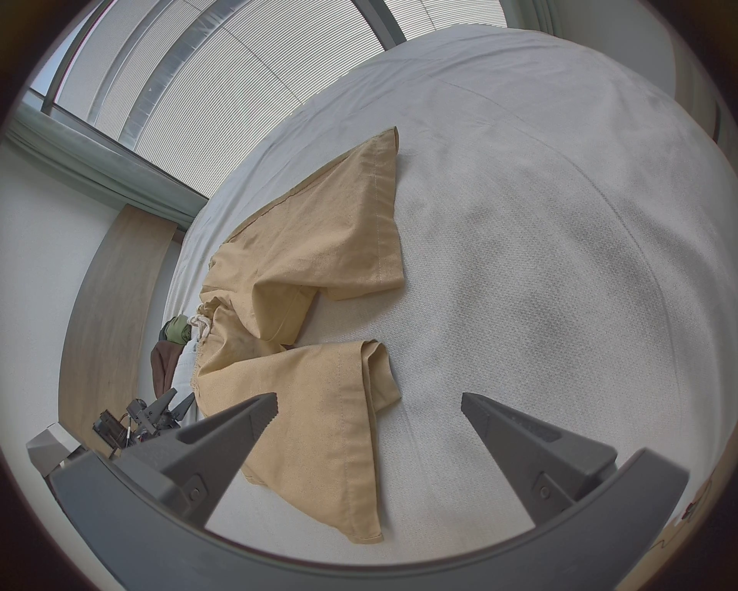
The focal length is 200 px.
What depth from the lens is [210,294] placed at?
10.74 inches

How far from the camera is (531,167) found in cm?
12.2

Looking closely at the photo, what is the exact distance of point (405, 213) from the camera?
0.175 m

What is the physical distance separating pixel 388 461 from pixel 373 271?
5.84 inches

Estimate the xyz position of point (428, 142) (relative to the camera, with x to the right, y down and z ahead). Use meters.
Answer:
(0.070, -0.178, 0.191)

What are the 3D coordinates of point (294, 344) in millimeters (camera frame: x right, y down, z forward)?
(-79, 51, 202)

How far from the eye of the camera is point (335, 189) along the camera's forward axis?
18.5 cm

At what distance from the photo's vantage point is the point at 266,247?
11.00 inches

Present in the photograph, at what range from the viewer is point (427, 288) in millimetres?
148

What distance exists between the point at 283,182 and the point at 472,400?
17.62 inches

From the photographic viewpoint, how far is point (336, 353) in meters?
0.151

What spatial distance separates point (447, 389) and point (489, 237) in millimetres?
112

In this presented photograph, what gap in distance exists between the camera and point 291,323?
0.578 ft

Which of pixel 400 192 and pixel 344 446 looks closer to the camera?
pixel 344 446

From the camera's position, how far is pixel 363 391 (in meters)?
0.133

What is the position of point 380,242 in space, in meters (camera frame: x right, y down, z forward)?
(0.010, -0.045, 0.163)

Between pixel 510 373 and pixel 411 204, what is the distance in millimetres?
157

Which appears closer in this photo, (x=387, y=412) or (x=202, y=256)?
(x=387, y=412)

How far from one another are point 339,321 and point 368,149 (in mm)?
185

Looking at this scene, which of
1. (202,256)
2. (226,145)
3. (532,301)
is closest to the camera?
(532,301)

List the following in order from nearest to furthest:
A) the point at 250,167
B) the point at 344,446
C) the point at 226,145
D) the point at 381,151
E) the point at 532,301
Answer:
the point at 532,301, the point at 344,446, the point at 381,151, the point at 250,167, the point at 226,145

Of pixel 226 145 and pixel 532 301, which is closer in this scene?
pixel 532 301

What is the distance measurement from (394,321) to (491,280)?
0.077 metres
